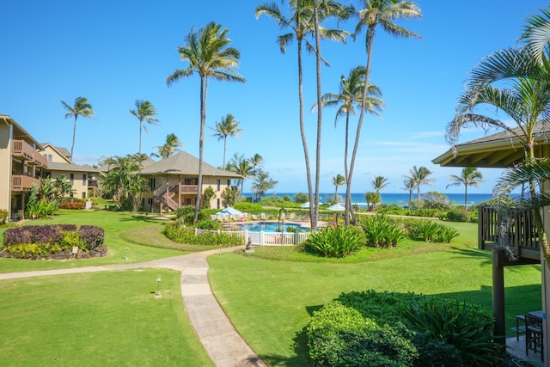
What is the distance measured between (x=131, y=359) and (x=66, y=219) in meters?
27.8

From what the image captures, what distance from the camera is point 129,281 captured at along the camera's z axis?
42.8 feet

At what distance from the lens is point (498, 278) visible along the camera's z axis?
7.80 metres

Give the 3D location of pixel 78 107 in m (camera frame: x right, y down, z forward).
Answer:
(-38.26, -14.90, 64.69)

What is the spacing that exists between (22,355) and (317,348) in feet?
20.7

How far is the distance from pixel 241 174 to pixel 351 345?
5376 cm

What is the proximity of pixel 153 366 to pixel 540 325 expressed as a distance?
880cm

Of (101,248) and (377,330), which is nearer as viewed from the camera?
(377,330)

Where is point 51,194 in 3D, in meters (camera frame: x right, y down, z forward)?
(-24.21, 1.21, 35.91)

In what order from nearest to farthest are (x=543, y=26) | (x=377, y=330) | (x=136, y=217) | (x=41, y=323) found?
(x=543, y=26) → (x=377, y=330) → (x=41, y=323) → (x=136, y=217)

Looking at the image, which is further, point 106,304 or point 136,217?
point 136,217

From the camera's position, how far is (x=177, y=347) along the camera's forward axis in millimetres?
7734

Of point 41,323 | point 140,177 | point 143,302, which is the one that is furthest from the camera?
point 140,177

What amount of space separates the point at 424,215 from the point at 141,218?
35222 millimetres

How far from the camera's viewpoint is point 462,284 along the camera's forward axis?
44.3ft

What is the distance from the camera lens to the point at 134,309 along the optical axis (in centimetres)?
991

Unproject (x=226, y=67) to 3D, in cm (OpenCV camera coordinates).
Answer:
(-436, -1041, 2980)

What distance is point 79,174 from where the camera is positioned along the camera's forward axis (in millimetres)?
52750

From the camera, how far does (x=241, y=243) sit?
23.1m

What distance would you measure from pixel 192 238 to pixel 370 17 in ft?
69.1

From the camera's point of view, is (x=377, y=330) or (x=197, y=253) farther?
(x=197, y=253)

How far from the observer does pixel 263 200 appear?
6894cm

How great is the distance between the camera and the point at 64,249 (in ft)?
56.3
